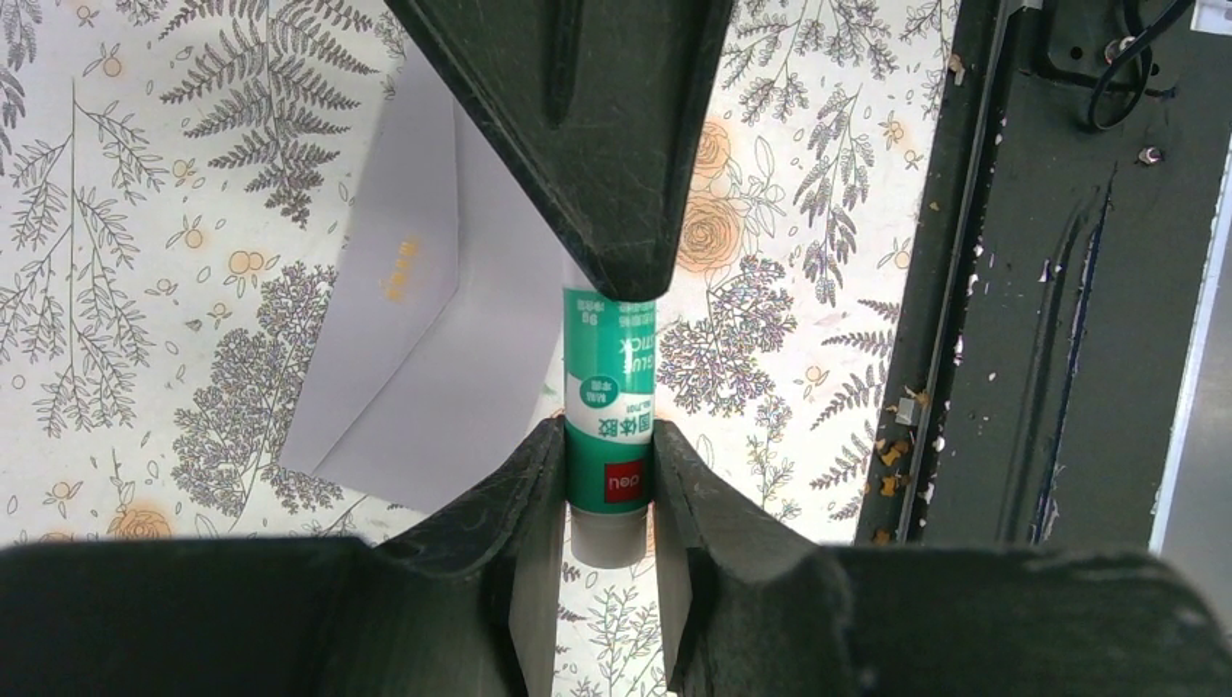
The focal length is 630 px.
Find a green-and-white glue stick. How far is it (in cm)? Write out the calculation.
Pixel: (609, 327)
Endpoints: (565, 413), (653, 413)
Span in pixels = 653 - 565 = 88 px
Physical span ≈ 1.8 cm
Depth = focal length * physical span / span in pixels = 630 * 1.8 / 88 = 12.9 cm
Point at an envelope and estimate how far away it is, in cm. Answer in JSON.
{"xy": [442, 318], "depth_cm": 30.3}
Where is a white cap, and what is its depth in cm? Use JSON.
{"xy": [609, 533], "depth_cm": 13.3}
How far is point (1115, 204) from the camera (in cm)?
31.4
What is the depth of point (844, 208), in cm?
31.1
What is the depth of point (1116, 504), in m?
0.319
